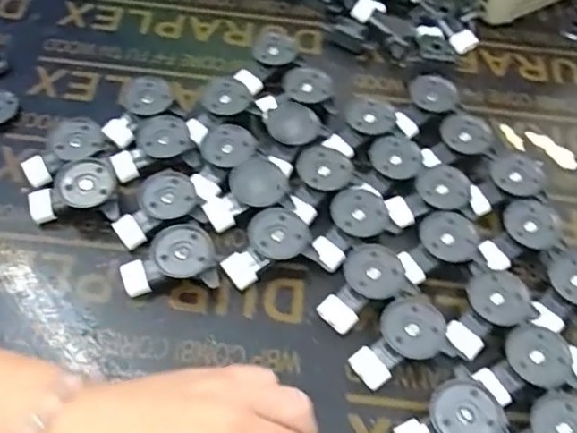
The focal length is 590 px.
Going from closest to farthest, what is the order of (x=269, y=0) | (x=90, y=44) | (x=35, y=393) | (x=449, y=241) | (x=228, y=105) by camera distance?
1. (x=35, y=393)
2. (x=449, y=241)
3. (x=228, y=105)
4. (x=90, y=44)
5. (x=269, y=0)

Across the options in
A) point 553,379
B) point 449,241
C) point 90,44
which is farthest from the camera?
point 90,44

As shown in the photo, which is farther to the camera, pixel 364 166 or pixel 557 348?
pixel 364 166

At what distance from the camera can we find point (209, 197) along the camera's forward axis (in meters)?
0.472

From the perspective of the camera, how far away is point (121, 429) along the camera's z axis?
255 millimetres

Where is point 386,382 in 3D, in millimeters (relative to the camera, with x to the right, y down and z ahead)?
(67, 114, 403)

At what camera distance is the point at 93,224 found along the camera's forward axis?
1.501ft

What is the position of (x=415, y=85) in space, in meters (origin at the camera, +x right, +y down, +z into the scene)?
(0.114, -0.117, 0.546)

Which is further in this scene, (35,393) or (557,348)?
(557,348)

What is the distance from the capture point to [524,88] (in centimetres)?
59.9

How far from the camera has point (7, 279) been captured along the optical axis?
1.392 feet

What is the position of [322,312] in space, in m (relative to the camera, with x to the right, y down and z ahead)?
(0.024, 0.070, 0.429)

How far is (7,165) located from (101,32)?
17.9 cm

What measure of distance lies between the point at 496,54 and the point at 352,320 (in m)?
0.352

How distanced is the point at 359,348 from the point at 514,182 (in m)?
0.198

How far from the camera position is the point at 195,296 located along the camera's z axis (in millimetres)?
433

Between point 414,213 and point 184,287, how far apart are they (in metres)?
0.194

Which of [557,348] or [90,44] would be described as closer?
[557,348]

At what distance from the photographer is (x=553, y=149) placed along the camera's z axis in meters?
0.551

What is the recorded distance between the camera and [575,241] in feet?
1.608

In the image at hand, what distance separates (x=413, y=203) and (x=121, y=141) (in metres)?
0.248

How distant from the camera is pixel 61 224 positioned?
455 millimetres

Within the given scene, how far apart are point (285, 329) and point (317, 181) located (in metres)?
0.121
